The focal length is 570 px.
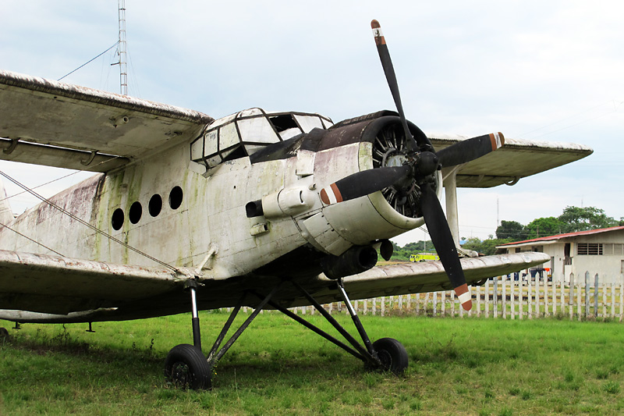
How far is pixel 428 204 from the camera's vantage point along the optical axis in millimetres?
7023

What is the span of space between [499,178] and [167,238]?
7.58 meters

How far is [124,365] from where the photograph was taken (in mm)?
9336

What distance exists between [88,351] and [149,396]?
16.9 feet

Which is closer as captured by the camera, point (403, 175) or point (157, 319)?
point (403, 175)

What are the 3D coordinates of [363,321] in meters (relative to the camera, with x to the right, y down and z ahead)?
(1.42, 3.16, 15.80)

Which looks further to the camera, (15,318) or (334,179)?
(15,318)

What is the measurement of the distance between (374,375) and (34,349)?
715 cm

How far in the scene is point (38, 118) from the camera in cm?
794

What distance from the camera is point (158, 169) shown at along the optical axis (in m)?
9.08

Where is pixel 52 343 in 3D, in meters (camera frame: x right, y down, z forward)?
(-5.47, 2.86, 11.99)

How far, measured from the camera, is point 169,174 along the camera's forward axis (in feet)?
29.1

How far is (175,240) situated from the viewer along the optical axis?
27.9 feet

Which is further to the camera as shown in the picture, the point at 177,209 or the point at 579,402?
the point at 177,209

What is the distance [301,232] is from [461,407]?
272 centimetres

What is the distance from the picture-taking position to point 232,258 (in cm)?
776

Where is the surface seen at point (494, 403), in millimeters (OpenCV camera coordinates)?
(2038, 2181, 6332)

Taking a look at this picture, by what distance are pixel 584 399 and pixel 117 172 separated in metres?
7.83

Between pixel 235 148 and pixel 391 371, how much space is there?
12.7ft

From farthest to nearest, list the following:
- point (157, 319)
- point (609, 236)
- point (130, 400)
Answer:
point (609, 236), point (157, 319), point (130, 400)

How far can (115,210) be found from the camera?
9.66m

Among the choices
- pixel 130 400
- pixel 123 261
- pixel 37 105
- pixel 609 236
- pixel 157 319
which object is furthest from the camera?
pixel 609 236

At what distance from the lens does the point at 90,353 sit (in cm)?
1079
